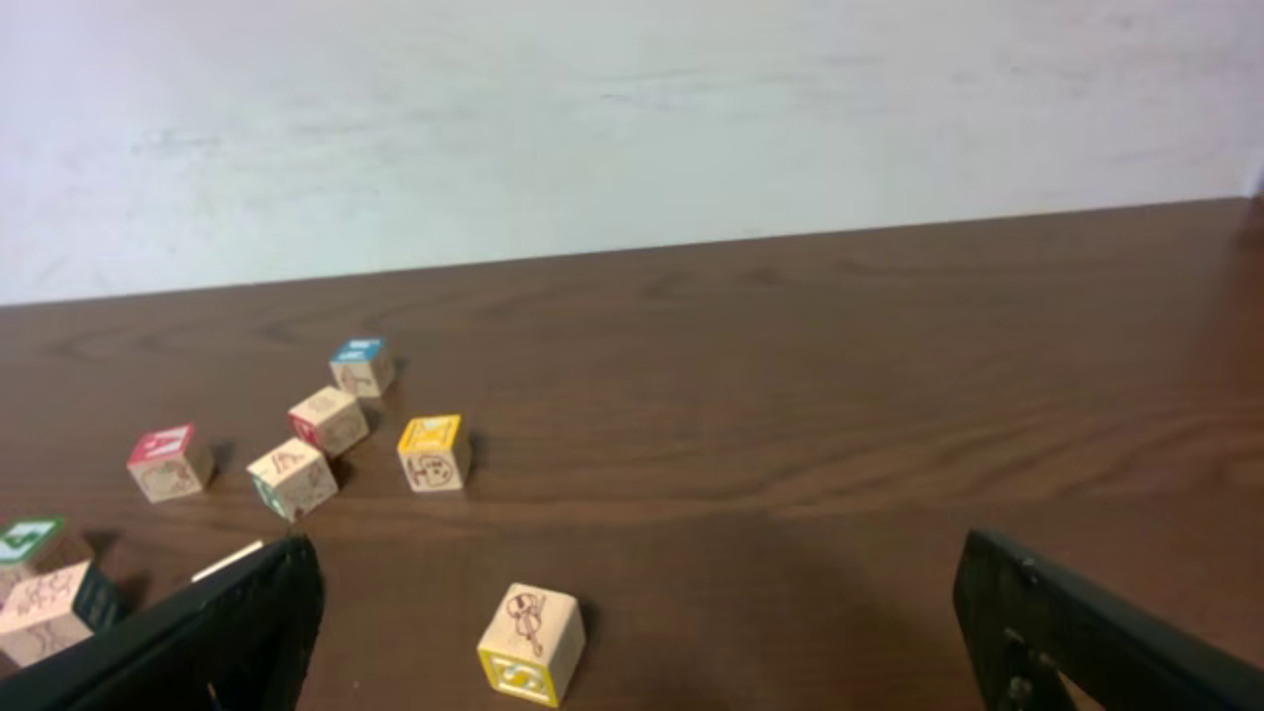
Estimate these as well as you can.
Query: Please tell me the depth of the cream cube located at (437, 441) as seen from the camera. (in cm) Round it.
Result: 35 centimetres.
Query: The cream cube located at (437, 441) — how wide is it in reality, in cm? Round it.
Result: 4 centimetres.
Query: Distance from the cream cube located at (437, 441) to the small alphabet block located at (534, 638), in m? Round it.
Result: 0.14 metres.
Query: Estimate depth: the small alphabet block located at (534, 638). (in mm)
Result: 242 millimetres.
